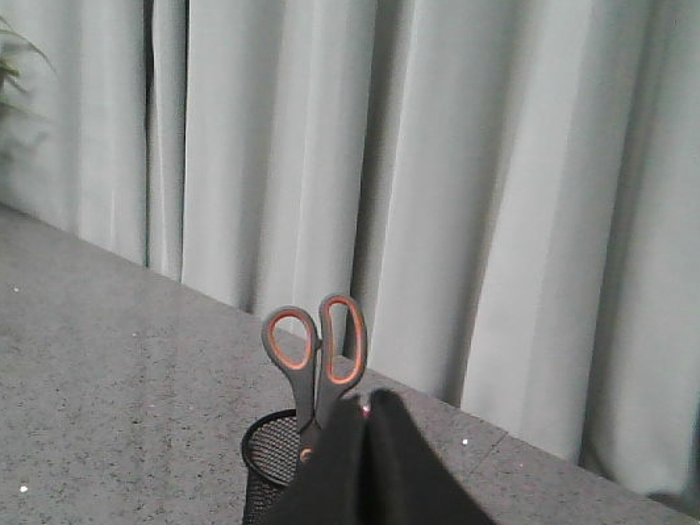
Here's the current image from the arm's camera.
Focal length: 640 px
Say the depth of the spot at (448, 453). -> ~60.7 centimeters
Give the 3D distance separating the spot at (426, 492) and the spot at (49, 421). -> ~57.5 centimeters
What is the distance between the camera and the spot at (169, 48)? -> ~79.0 centimeters
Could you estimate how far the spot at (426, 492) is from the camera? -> ~7.9 centimeters
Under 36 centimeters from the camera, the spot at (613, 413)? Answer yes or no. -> No
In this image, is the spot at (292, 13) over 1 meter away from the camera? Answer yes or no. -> No
